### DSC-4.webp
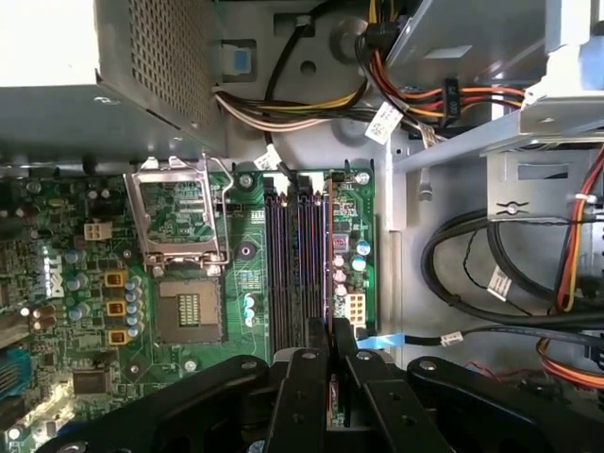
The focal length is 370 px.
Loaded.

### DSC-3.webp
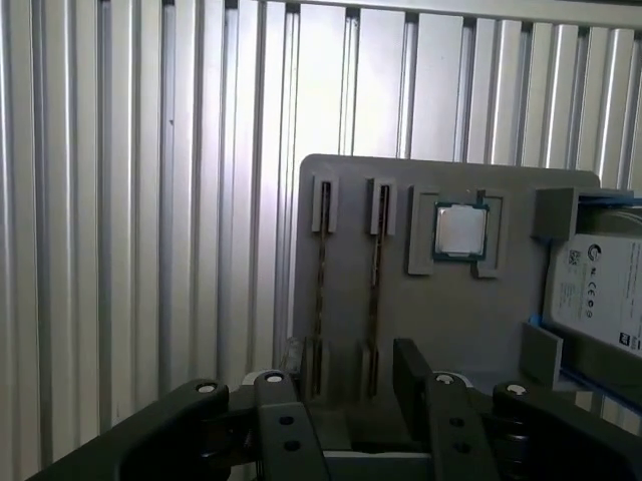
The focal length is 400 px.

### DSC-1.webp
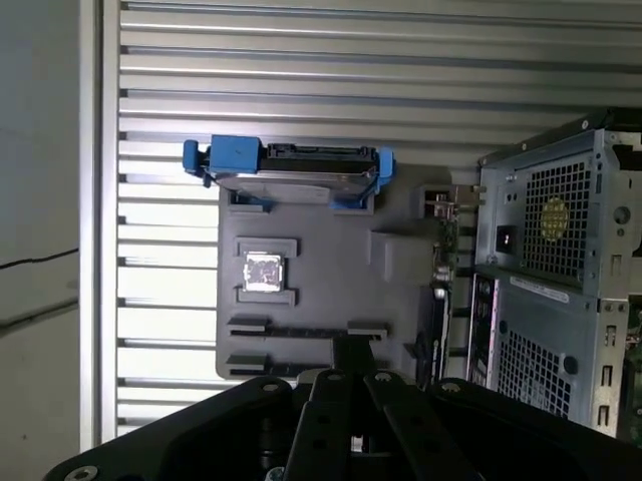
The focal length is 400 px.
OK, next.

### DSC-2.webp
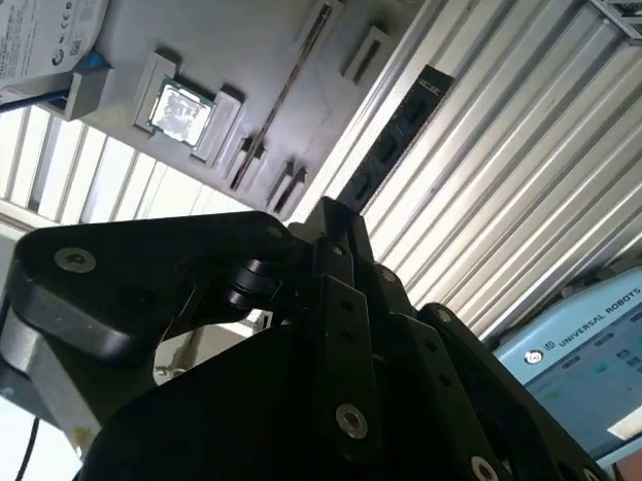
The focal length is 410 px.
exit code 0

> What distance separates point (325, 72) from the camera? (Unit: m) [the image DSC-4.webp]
The camera is 0.235 m from point (325, 72).
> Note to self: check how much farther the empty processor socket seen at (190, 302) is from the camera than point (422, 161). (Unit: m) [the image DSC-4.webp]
By about 0.057 m.
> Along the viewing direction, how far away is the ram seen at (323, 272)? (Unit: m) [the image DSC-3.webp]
0.261 m.
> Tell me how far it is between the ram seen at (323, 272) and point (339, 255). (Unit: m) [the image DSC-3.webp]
My estimate is 0.015 m.
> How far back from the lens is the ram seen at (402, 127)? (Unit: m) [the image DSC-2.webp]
Maybe 0.137 m.
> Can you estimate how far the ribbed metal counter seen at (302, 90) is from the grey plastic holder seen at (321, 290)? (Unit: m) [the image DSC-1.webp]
It comes to 0.187 m.
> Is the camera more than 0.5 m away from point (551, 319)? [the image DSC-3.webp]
no
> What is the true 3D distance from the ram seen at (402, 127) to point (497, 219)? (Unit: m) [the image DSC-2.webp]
Around 0.237 m.
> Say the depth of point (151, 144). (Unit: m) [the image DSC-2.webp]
It's roughly 0.297 m from the lens.
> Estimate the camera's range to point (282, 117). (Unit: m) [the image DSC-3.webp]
I'd estimate 0.260 m.
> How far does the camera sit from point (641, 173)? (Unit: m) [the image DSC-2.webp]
Estimated at 0.320 m.
